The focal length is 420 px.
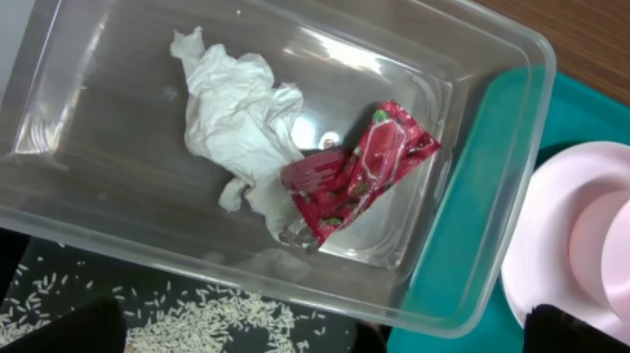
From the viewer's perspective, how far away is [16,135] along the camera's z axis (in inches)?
11.18

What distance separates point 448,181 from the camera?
1.086 feet

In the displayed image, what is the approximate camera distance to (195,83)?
26.3 cm

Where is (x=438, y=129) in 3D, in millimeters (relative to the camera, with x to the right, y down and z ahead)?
(101, -39, 341)

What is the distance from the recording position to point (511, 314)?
35.9 centimetres

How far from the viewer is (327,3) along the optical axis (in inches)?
11.94

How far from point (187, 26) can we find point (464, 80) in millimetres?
220

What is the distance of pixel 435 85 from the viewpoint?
340 millimetres

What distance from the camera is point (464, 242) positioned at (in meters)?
0.280

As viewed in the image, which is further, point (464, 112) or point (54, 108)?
point (464, 112)

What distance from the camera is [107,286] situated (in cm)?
30.4

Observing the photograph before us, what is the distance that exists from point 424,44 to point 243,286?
0.220m

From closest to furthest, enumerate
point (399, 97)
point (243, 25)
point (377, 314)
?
point (377, 314) < point (243, 25) < point (399, 97)

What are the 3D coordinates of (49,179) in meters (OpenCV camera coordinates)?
(-0.184, 0.002, 0.293)

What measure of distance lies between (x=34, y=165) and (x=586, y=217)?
1.411 feet

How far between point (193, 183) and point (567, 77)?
0.325m

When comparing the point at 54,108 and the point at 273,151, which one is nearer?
the point at 273,151

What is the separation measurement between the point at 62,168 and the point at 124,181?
1.64 inches

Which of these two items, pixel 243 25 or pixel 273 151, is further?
pixel 243 25

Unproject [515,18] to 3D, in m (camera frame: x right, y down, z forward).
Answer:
(0.173, -0.136, 0.353)

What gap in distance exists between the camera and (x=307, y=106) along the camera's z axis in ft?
1.062

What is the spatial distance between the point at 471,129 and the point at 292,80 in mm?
148

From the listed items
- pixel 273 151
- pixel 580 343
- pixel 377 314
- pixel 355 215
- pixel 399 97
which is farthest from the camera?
pixel 399 97
